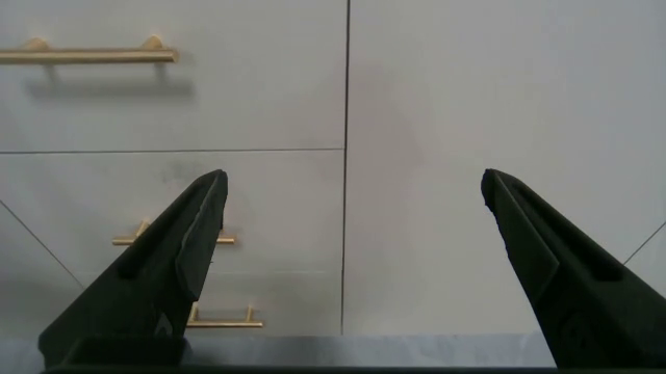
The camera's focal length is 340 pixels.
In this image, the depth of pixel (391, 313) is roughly 632 mm.
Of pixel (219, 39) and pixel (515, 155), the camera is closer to pixel (219, 39).
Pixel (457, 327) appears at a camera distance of 682 mm.
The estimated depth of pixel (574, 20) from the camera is 247 mm.
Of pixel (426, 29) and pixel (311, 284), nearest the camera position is pixel (426, 29).
